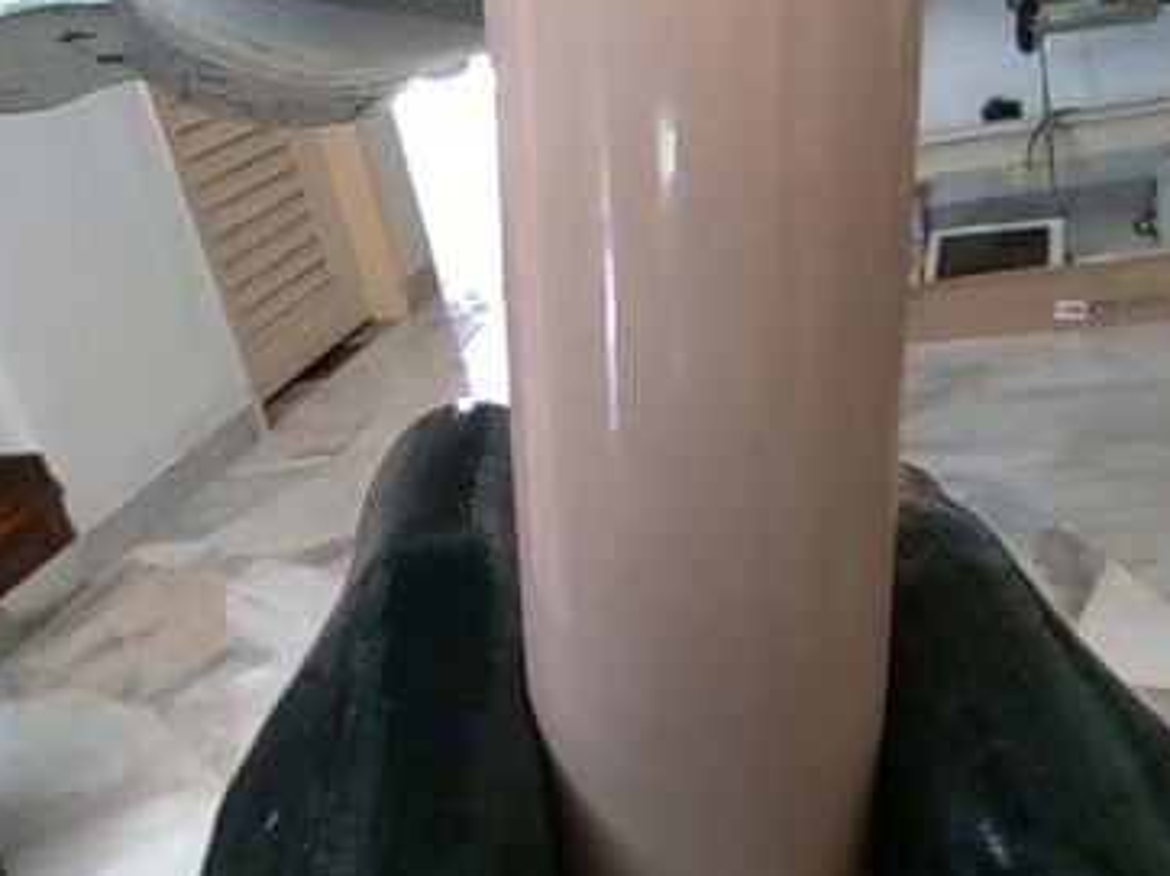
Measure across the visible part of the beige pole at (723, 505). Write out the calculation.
True size ≈ 1.7 cm
Edge pixels: (518, 505), (893, 505)
Size in the image = 893 - 518 = 375 px
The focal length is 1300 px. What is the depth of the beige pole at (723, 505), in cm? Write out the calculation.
Distance from the camera = focal length × true size / size in the image = 1300 × 1.7 / 375 = 5.9 cm
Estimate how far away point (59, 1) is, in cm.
16.7
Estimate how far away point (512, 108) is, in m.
0.060
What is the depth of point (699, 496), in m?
0.057
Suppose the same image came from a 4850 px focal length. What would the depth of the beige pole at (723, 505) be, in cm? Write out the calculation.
Distance from the camera = focal length × true size / size in the image = 4850 × 1.7 / 375 = 22.0 cm
